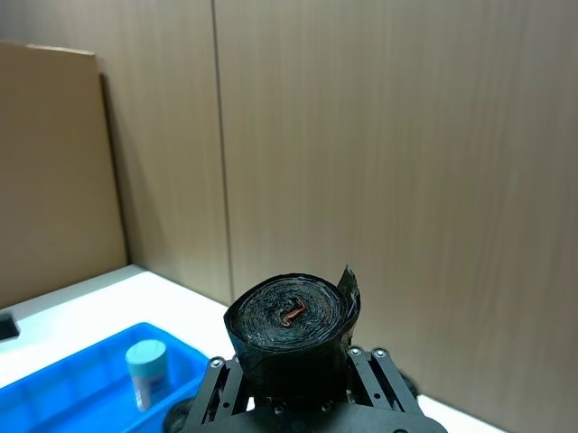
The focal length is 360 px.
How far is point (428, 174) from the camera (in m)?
0.42
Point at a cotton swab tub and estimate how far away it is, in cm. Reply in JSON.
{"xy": [146, 371], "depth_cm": 44.0}
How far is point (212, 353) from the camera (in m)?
0.59
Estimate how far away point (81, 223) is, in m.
0.83
